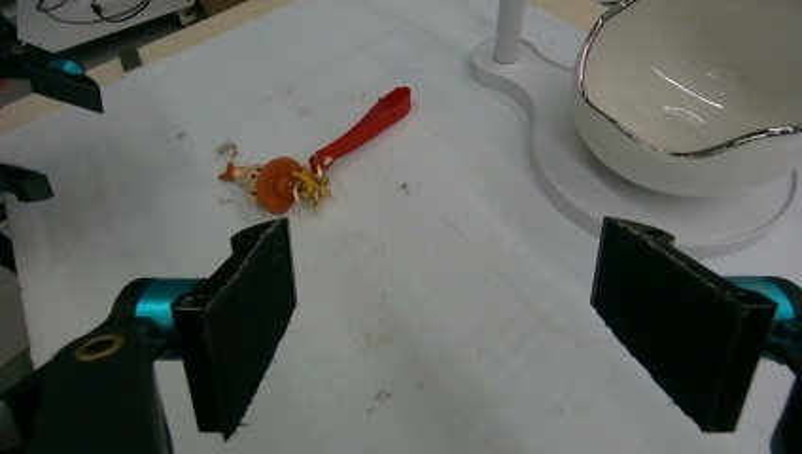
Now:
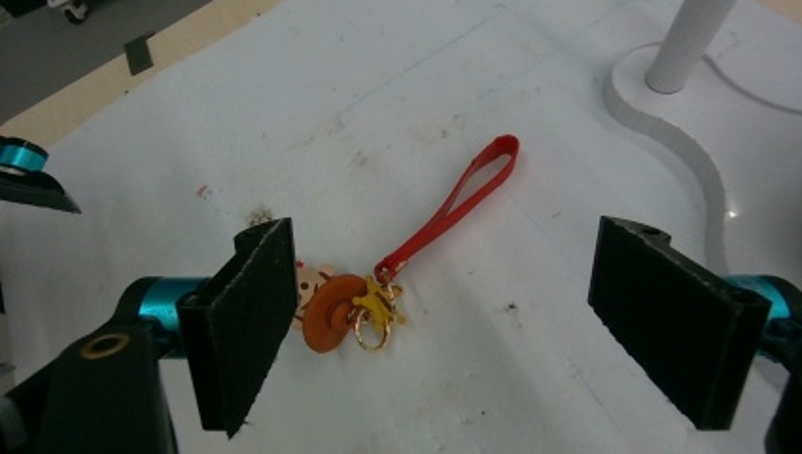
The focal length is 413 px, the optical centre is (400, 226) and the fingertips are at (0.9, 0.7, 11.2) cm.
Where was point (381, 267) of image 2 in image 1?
[313, 159]
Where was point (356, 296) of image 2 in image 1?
[294, 170]
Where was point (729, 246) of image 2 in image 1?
[538, 142]
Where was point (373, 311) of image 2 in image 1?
[307, 183]
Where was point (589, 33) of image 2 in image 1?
[464, 37]
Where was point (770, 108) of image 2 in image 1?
[562, 69]
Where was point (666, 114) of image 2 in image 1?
[505, 73]
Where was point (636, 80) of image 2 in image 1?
[488, 57]
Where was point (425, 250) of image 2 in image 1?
[345, 157]
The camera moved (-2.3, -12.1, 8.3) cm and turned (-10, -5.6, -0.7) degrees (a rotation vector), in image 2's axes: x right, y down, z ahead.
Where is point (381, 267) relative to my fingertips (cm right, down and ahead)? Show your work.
In image 1: (313, 159)
Lens distortion: small
With the camera's turn undone = (313, 159) rotated by (10, 5.6, 0.7) degrees = (353, 83)
Disparity in y = 83 - 267 = -184 px
Pixels from centre = 83 - 226 = -143 px
Depth = (focal length * move down - pixels from centre * move ahead) / disparity = (413 * (-12.1) - (-143) * 8.3) / (-184) = (-4997.3 - (-1186.9)) / (-184) = -3810.4 / (-184) = 20.7 cm
Right of the camera = (x - centre x) * depth / focal length = (381 - 400) * 20.7 / 413 = -1.0 cm
Down from the camera = (y - centre y) * depth / focal length = (267 - 226) * 20.7 / 413 = 2.1 cm
Offset = (right, down, depth) - fingertips = (-1.0, 2.1, 20.7) - (0.9, 0.7, 11.2) = (-1.9, 1.4, 9.5) cm
Between the fingers? no
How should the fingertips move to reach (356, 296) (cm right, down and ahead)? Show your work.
In image 1: (294, 170)
Lens distortion: small
With the camera's turn undone = (294, 170) rotated by (10, 5.6, 0.7) degrees = (334, 95)
Disparity in y = 95 - 296 = -201 px
Pixels from centre = 95 - 226 = -131 px
Depth = (focal length * move down - pixels from centre * move ahead) / disparity = (413 * (-12.1) - (-131) * 8.3) / (-201) = (-4997.3 - (-1087.3)) / (-201) = -3910 / (-201) = 19.5 cm
Right of the camera = (x - centre x) * depth / focal length = (356 - 400) * 19.5 / 413 = -2.1 cm
Down from the camera = (y - centre y) * depth / focal length = (296 - 226) * 19.5 / 413 = 3.3 cm
Offset = (right, down, depth) - fingertips = (-2.1, 3.3, 19.5) - (0.9, 0.7, 11.2) = (-3.0, 2.6, 8.3) cm
Between the fingers? no
